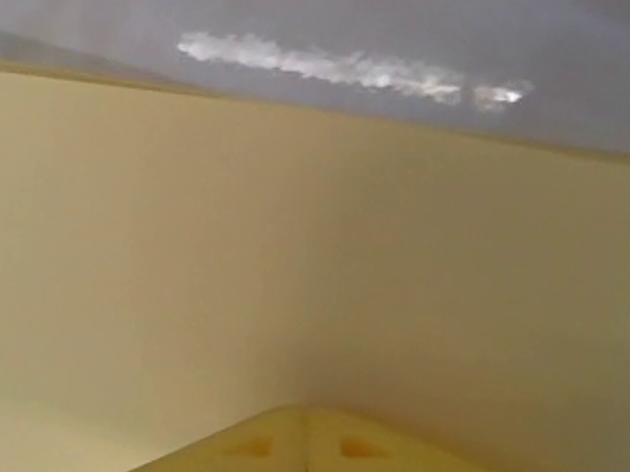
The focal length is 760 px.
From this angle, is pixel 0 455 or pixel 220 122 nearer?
pixel 220 122

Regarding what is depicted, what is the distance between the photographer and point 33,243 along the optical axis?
106mm

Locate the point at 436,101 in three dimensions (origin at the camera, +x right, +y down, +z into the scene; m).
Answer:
(0.013, -0.015, 0.082)

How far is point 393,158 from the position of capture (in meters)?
0.085

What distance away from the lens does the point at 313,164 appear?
88 mm

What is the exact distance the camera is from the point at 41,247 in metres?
0.106

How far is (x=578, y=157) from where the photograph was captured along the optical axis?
79 millimetres

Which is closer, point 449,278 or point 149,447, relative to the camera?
point 449,278

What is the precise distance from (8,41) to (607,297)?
0.082m

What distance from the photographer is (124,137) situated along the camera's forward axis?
0.096 m

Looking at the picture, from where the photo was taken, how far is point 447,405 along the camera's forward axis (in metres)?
0.090

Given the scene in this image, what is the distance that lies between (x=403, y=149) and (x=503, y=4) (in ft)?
0.062

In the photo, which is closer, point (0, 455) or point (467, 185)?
point (467, 185)

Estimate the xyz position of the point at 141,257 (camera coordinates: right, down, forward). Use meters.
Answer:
(-0.023, 0.003, 0.100)

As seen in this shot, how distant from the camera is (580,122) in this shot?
78 millimetres

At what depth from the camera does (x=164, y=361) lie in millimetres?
103

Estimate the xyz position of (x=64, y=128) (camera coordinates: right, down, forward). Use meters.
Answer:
(-0.033, -0.014, 0.099)

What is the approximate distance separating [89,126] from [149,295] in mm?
24

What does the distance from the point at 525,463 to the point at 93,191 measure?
6.3cm

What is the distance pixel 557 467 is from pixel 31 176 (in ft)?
0.249

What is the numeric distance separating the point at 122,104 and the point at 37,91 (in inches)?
0.53
